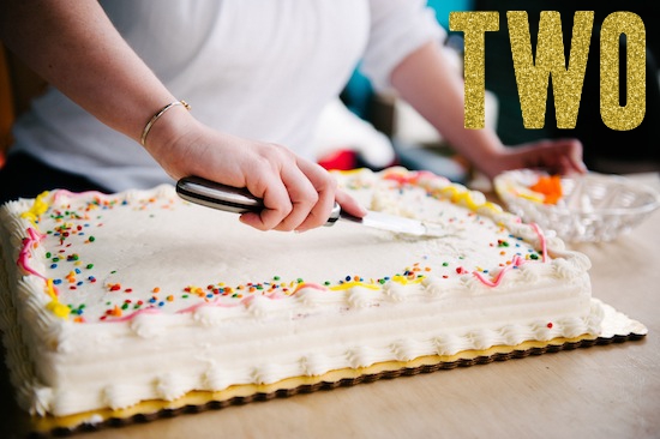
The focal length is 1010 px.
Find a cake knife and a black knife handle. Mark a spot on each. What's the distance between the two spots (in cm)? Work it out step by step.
Cake knife: pixel (256, 205), depth: about 82.8 cm
Black knife handle: pixel (227, 197), depth: about 81.3 cm
Gap across the image: about 2.3 cm
Depth gap = 82.8 - 81.3 = 1.5 cm
Straight-line distance = sqrt(gap across the image^2 + depth gap^2) = sqrt(2.3^2 + 1.5^2) = 2.7 cm
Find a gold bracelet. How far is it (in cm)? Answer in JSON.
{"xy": [159, 116], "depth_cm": 84.4}
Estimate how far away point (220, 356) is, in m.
0.78
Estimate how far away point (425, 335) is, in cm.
83.4
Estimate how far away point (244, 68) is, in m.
1.10
